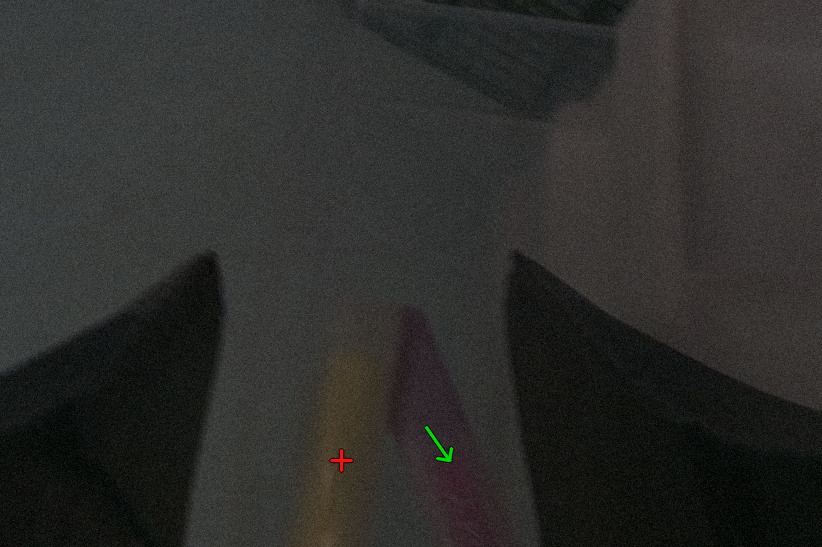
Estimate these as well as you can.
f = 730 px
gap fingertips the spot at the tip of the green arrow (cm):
9
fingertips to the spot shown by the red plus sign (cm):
8
